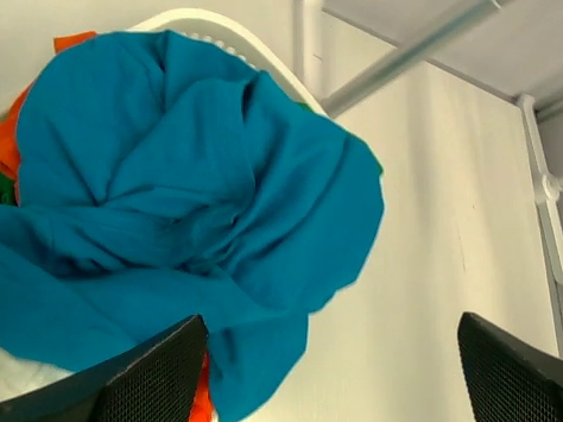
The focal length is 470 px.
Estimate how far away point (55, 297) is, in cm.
22.7
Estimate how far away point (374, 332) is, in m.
0.55
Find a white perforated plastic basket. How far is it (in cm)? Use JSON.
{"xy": [201, 24], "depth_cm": 40.7}
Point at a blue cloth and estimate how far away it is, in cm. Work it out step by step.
Position in the image: (184, 193)
Endpoints: (20, 152), (322, 305)
Size in the image = sqrt((322 - 20)**2 + (305 - 152)**2) = 339 px
Actual size ~ 21.3 cm
Distance = focal length * actual size / size in the image = 470 * 21.3 / 339 = 29.5 cm
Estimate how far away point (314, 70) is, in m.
0.56
